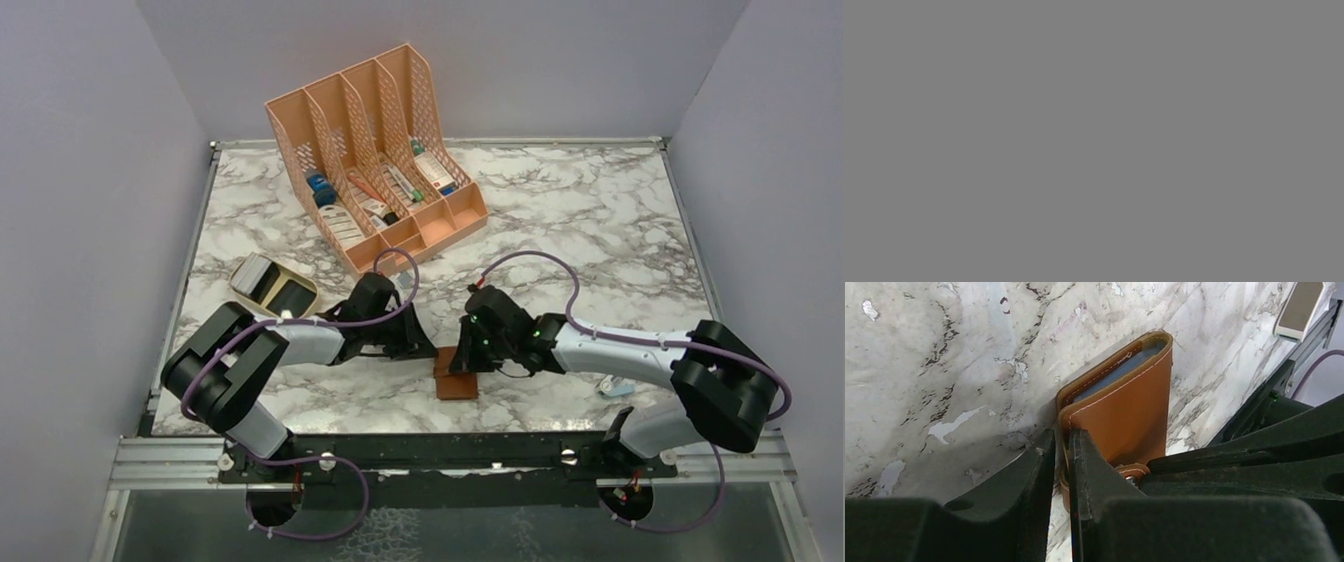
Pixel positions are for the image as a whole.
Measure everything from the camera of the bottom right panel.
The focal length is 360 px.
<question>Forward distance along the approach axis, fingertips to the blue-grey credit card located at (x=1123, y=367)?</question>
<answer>About 1.4 in</answer>
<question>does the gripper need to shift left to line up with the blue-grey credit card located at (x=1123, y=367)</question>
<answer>No</answer>
